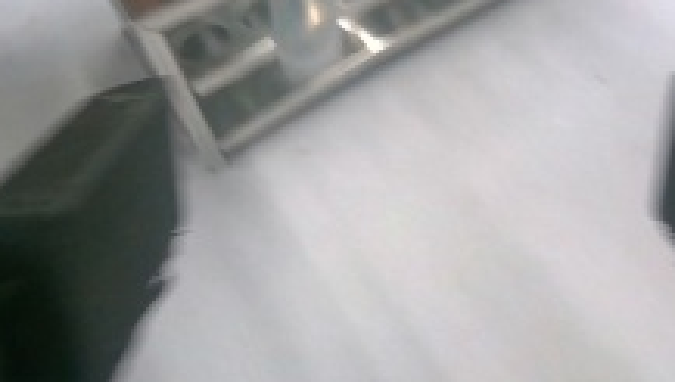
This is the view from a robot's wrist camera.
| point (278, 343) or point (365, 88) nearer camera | Point (278, 343) |
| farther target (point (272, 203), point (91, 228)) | Point (272, 203) |
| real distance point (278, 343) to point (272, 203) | 5 cm |
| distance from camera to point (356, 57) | 25 cm |
